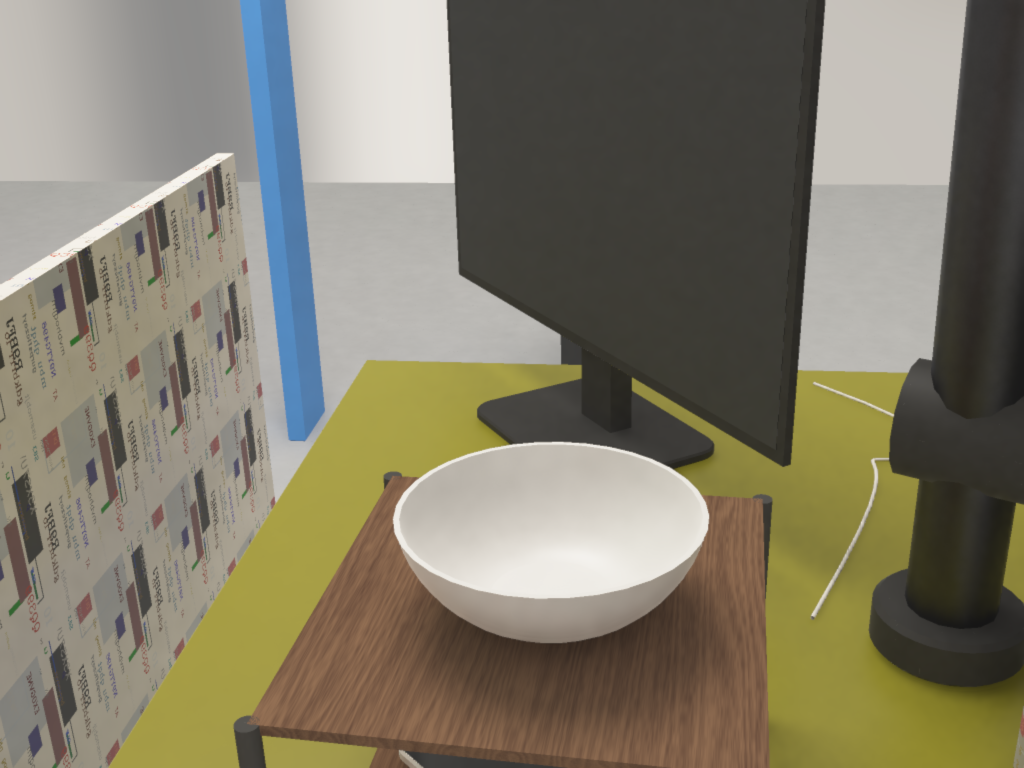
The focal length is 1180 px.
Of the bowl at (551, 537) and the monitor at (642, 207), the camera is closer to the bowl.
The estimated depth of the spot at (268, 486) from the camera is 148.5 cm.
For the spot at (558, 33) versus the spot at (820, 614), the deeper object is the spot at (558, 33).
